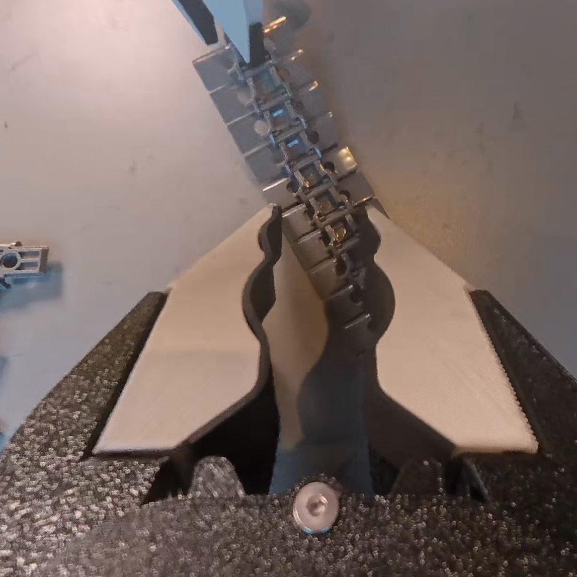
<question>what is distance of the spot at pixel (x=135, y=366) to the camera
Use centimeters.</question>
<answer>8.1 cm</answer>
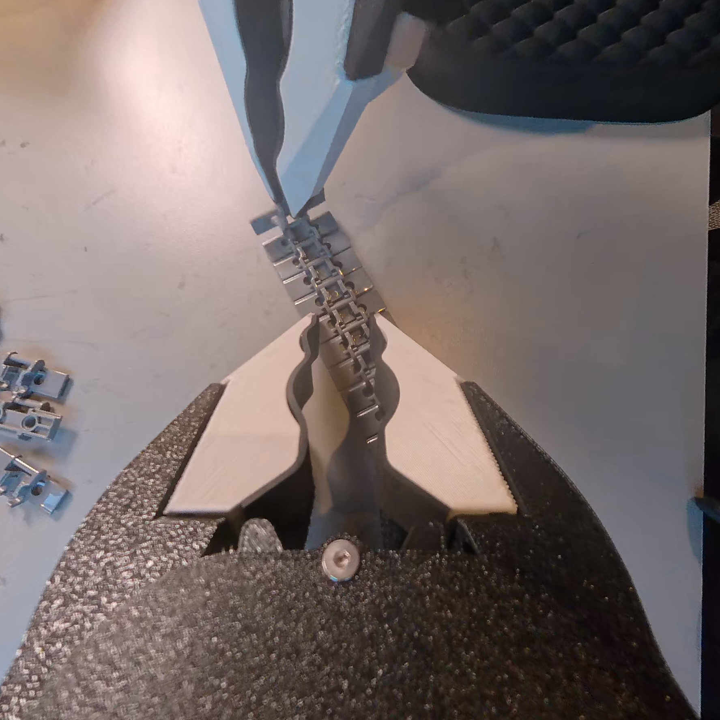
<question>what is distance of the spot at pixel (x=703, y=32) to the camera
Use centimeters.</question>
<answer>16.6 cm</answer>
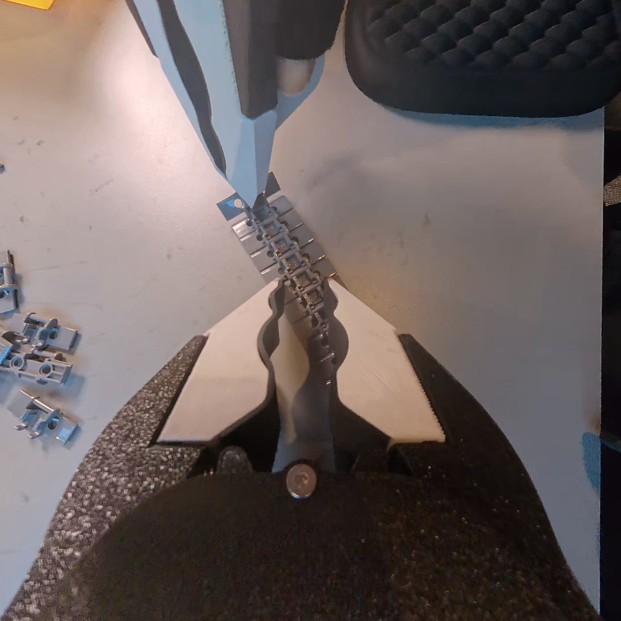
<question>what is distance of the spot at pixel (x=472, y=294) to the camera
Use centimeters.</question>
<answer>15.6 cm</answer>
